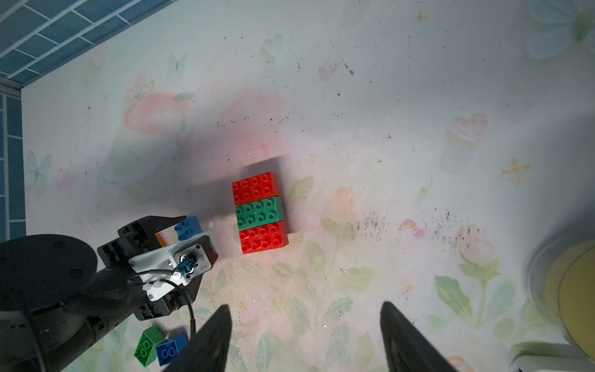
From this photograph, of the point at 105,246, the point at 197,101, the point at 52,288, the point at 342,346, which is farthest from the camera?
the point at 197,101

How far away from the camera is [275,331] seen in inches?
12.42

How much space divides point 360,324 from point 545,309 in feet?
0.64

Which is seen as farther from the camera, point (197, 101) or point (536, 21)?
point (197, 101)

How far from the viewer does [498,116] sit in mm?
247

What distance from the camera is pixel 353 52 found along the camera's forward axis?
0.982ft

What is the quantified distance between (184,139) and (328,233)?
12.02 inches

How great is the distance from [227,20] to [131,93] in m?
0.25

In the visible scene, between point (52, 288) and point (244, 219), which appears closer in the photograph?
point (52, 288)

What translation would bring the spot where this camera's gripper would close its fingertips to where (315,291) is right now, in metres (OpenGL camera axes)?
(0.021, -0.081, -0.205)

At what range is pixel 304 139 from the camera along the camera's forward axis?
1.033 ft

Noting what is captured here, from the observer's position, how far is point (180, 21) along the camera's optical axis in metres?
0.40

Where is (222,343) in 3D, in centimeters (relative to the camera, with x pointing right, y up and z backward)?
(-3.4, -6.1, -9.1)

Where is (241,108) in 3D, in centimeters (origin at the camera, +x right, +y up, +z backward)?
(-9.8, 13.1, -35.1)

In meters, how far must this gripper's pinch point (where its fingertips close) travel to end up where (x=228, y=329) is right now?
0.04

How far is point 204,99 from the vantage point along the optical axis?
0.38m

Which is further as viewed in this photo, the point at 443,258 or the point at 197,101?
the point at 197,101

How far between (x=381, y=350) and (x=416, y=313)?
65mm

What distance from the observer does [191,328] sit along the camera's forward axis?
1.066 ft

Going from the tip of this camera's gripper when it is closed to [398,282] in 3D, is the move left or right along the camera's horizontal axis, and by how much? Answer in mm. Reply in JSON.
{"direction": "right", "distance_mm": 126}

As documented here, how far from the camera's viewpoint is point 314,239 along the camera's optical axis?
11.93 inches

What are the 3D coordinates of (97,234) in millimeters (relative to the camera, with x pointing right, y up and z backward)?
(-434, -83, -446)

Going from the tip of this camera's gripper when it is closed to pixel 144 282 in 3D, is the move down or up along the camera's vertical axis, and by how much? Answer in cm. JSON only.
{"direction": "down", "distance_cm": 4.1}

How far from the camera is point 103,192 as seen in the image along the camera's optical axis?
0.45 m

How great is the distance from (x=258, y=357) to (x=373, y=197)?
0.28 metres

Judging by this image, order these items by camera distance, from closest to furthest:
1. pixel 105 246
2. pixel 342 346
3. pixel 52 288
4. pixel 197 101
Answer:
1. pixel 52 288
2. pixel 105 246
3. pixel 342 346
4. pixel 197 101

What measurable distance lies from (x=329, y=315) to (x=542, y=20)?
42.0 cm
